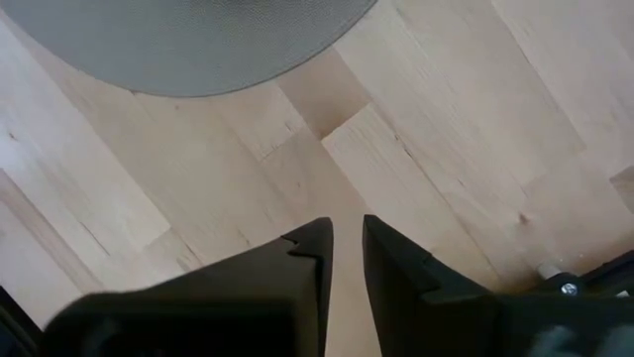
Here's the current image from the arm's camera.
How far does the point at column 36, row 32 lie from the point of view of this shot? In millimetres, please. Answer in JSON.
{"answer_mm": 248}

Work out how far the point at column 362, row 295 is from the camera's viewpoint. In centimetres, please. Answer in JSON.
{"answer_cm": 25.8}

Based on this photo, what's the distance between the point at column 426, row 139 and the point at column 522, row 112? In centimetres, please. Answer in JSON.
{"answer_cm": 6.4}

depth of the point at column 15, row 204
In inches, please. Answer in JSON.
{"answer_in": 11.2}

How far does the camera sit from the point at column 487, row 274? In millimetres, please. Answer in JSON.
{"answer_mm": 237}

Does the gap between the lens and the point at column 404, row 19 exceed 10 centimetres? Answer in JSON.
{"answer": true}

